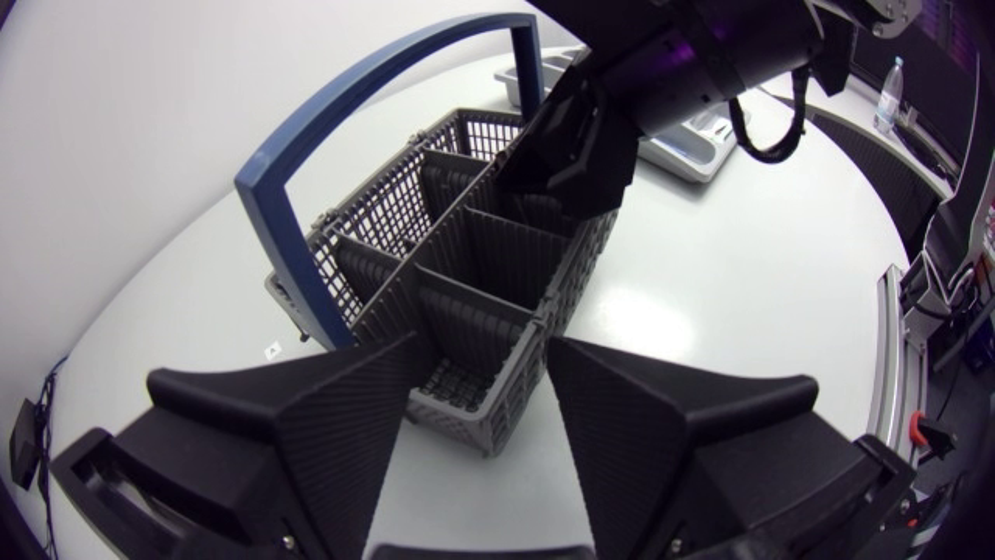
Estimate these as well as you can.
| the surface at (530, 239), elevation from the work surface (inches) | 3.6 |
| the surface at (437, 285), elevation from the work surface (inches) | 3.6 |
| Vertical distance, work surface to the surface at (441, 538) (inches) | 0.0 |
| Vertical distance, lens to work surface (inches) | 9.8 |
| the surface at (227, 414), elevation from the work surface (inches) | 8.3 |
